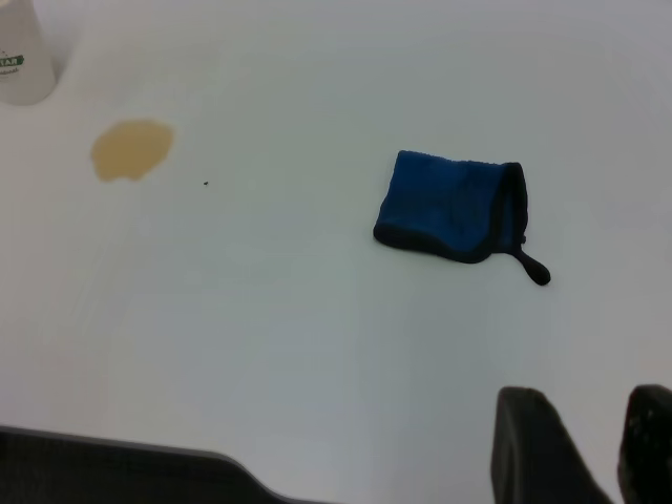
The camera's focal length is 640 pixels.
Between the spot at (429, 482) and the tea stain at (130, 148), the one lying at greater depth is the tea stain at (130, 148).
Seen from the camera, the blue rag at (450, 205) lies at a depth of 576 mm.
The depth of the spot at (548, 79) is 673 mm.
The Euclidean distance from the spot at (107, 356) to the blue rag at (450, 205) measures 318 mm.
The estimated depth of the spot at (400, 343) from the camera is 512 mm.
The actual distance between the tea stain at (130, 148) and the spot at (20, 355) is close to 221 mm.
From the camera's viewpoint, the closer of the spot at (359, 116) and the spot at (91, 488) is the spot at (91, 488).
